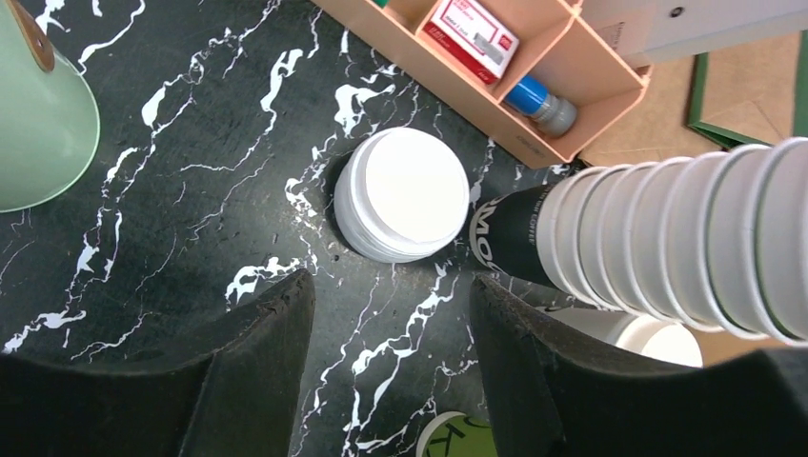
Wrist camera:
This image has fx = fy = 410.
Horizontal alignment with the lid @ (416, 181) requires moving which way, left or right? right
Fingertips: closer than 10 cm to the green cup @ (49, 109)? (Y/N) N
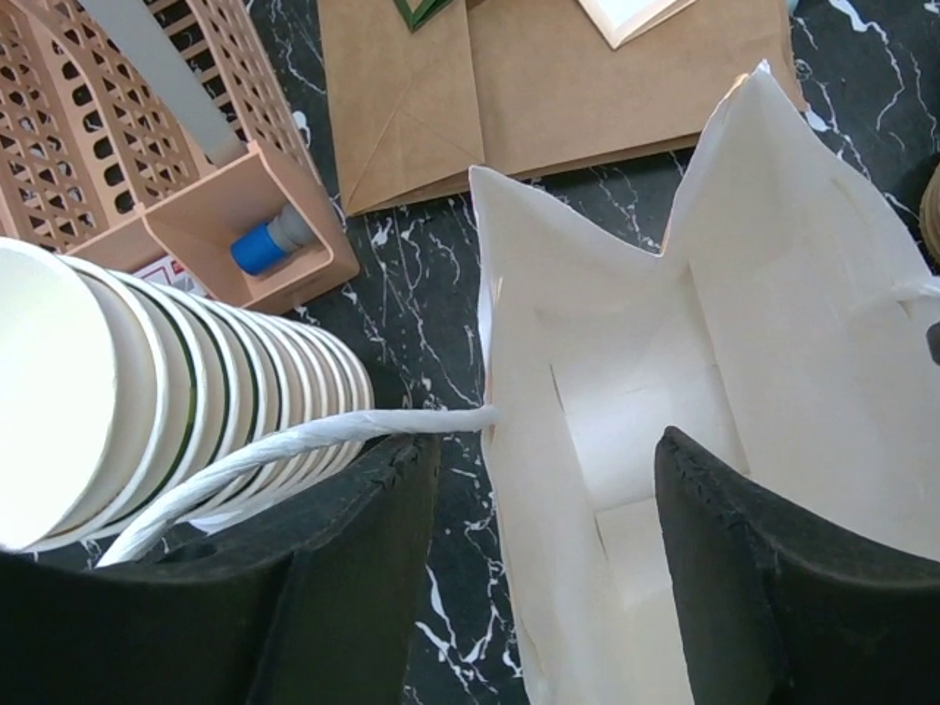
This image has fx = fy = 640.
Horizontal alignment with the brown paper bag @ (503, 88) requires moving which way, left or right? left
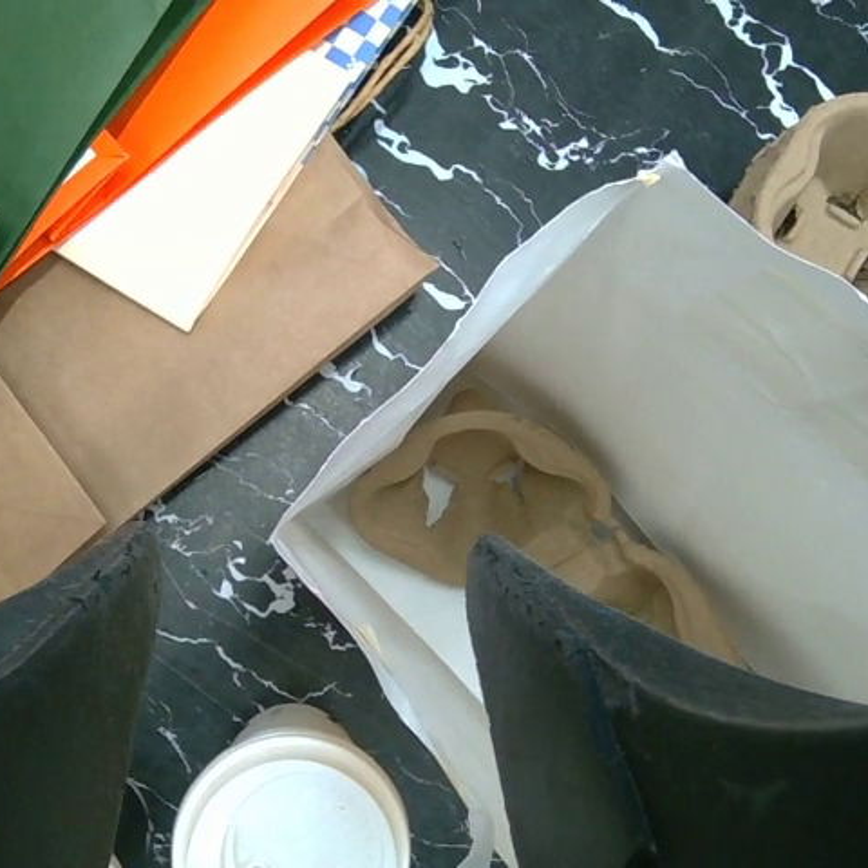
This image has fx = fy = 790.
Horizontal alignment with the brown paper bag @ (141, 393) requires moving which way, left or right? left
